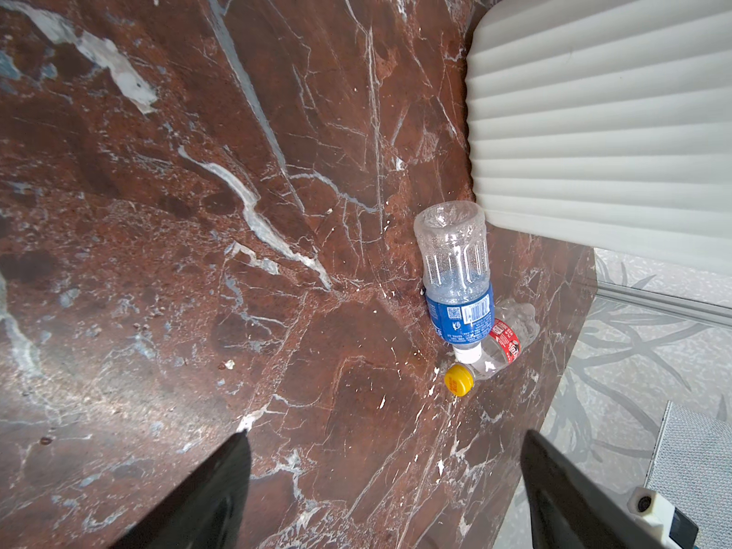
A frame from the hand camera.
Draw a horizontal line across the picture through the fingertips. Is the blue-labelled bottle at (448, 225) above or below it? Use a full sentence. In the picture, the blue-labelled bottle at (448, 225) is above the fingertips.
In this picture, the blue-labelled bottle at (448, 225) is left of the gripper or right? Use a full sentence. For alignment with the blue-labelled bottle at (448, 225), the direction of travel is right.
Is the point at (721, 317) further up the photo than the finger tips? Yes.
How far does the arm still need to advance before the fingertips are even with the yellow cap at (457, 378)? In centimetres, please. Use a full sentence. To be level with the yellow cap at (457, 378), the gripper must still advance 19.2 centimetres.
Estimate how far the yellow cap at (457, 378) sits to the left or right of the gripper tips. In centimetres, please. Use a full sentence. Lining my fingers up with the yellow cap at (457, 378) takes a sideways move of 8.3 centimetres right.
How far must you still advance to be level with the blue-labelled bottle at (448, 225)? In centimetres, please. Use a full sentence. To be level with the blue-labelled bottle at (448, 225), the gripper must still advance 19.4 centimetres.
